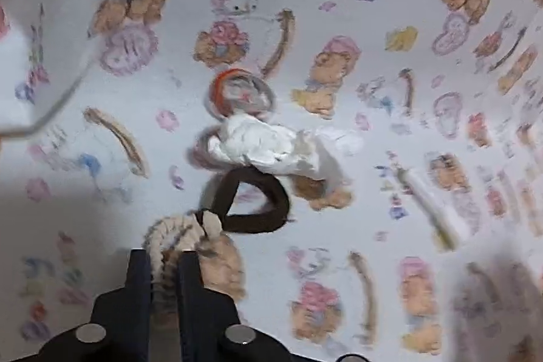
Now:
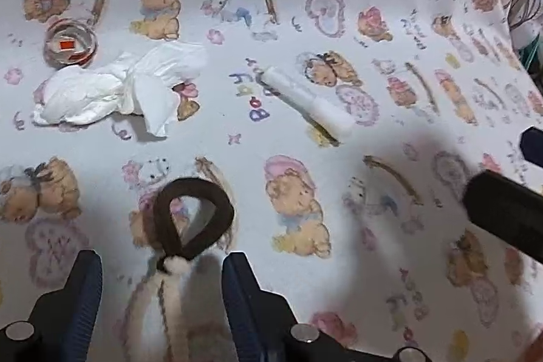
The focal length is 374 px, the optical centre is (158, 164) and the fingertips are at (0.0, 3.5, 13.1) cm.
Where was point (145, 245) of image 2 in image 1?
[304, 336]
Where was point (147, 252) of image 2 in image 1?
[306, 343]
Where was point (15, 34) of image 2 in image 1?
[176, 72]
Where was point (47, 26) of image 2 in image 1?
[215, 73]
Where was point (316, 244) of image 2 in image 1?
[431, 343]
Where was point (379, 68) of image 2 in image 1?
[482, 176]
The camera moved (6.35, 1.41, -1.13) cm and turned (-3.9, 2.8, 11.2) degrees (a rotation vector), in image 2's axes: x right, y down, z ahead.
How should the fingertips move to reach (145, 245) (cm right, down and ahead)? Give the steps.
Match in image 1: (304, 336)
Lens distortion: too large to triangulate
Depth by eye ~ 13.9 cm
Right of the camera = (x - centre x) * depth / focal length = (145 - 158) * 13.9 / 374 = -0.5 cm
Down from the camera = (y - centre y) * depth / focal length = (245 - 164) * 13.9 / 374 = 3.0 cm
Offset = (right, down, depth) - fingertips = (-0.5, 3.0, 13.9) - (0.0, 3.5, 13.1) = (-0.5, -0.5, 0.8) cm
Between the fingers? maybe
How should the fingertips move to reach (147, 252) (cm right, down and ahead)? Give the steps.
Match in image 1: (306, 343)
Lens distortion: too large to triangulate
Depth by eye ~ 13.7 cm
Right of the camera = (x - centre x) * depth / focal length = (147 - 158) * 13.7 / 374 = -0.4 cm
Down from the camera = (y - centre y) * depth / focal length = (252 - 164) * 13.7 / 374 = 3.2 cm
Offset = (right, down, depth) - fingertips = (-0.4, 3.2, 13.7) - (0.0, 3.5, 13.1) = (-0.4, -0.3, 0.6) cm
Between the fingers? maybe
